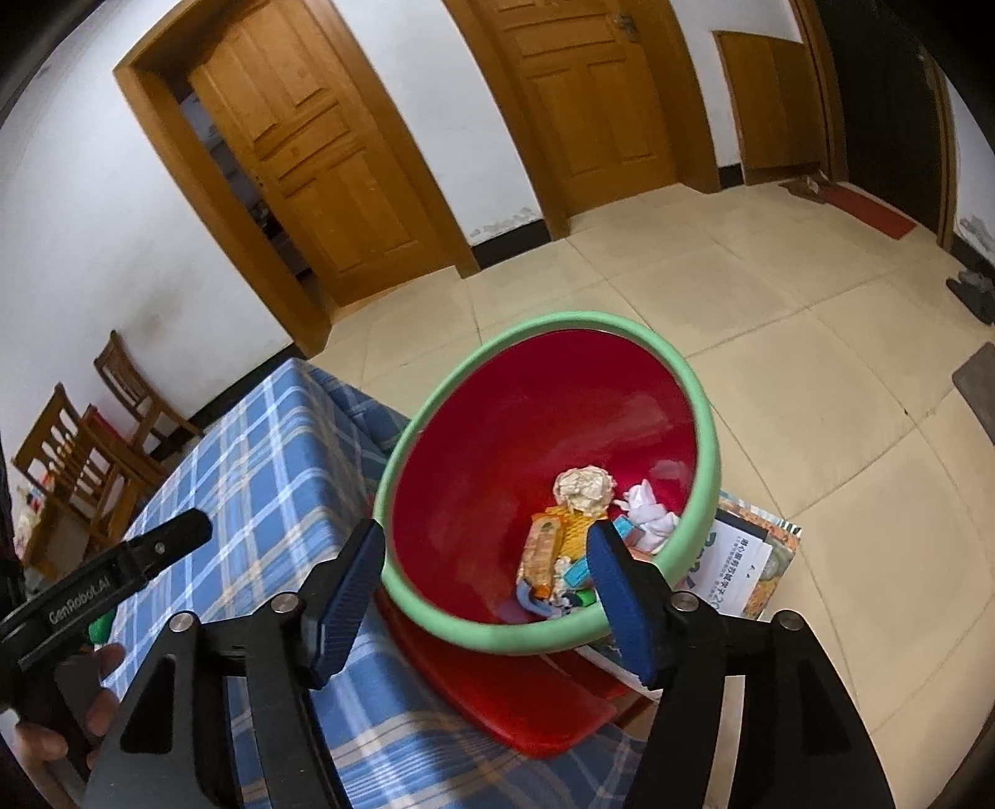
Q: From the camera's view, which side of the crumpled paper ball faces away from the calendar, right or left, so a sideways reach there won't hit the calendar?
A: left
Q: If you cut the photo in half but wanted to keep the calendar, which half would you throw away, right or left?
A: left
